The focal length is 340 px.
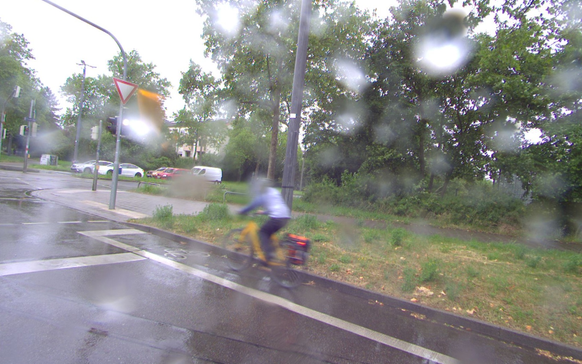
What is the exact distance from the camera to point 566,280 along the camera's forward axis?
233 inches

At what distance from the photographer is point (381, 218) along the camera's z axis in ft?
46.4

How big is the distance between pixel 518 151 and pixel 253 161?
65501 millimetres

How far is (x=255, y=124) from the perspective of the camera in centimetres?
6604

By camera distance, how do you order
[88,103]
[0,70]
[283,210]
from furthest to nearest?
[88,103], [0,70], [283,210]

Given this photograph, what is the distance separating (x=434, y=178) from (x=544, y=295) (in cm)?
1490

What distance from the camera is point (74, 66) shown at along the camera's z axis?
10422 millimetres

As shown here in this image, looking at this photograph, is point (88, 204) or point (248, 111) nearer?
point (88, 204)

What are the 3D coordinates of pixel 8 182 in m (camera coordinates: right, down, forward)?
(-12.84, 0.01, 16.11)

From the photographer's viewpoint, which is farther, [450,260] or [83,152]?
[83,152]

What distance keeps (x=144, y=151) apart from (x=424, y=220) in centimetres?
5567

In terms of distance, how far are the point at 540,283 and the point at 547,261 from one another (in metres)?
1.68

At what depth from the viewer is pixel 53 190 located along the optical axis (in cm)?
1522

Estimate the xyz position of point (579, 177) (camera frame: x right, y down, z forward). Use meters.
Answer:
(10.27, -0.14, 11.93)

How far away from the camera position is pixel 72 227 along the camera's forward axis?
769 centimetres

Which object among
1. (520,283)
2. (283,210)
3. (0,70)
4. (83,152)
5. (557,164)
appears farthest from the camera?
(83,152)

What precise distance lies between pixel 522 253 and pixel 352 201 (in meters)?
11.1

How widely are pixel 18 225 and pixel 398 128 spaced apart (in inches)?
579

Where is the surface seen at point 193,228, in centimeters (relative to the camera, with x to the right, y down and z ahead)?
(-232, 108, 833)

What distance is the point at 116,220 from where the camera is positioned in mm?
9405

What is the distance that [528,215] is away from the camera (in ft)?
42.7

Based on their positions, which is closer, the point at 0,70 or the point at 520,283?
the point at 520,283

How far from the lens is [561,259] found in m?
7.24
